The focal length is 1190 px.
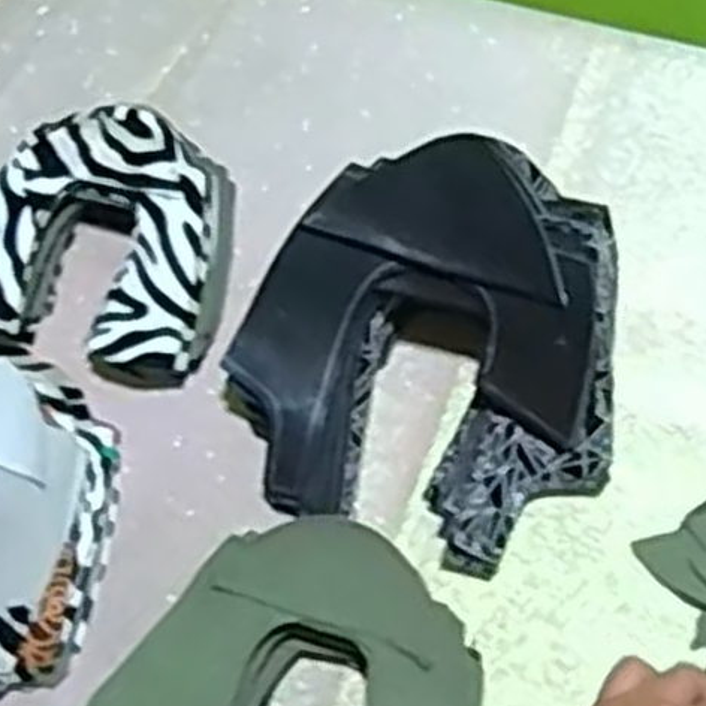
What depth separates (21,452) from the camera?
634 millimetres

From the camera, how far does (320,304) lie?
0.637 meters

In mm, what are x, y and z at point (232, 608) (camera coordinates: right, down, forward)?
(-57, 122, 585)

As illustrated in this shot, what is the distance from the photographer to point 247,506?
0.660m

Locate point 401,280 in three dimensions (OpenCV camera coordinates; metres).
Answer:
(0.026, -0.039, 0.635)

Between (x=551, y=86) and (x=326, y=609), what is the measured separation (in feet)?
1.257

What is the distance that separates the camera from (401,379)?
2.222 ft

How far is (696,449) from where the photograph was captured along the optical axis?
636 mm

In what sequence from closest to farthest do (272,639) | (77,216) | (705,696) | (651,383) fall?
(705,696) → (272,639) → (651,383) → (77,216)

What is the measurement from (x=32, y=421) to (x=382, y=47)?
352 millimetres

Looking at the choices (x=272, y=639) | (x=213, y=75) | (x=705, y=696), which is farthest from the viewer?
(x=213, y=75)

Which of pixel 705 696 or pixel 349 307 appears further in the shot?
pixel 349 307

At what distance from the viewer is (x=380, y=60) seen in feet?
2.632

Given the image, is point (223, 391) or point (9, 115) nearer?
point (223, 391)

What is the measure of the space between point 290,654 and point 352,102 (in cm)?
37.1

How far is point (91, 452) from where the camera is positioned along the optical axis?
0.644 meters

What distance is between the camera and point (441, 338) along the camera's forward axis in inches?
27.01

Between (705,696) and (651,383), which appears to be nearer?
(705,696)

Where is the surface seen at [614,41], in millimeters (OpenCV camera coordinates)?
(176, -211, 791)

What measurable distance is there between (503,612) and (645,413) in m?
0.136

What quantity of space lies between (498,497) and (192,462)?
0.580 feet

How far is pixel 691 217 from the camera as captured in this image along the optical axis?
2.338 ft

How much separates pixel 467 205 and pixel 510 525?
16.6 centimetres
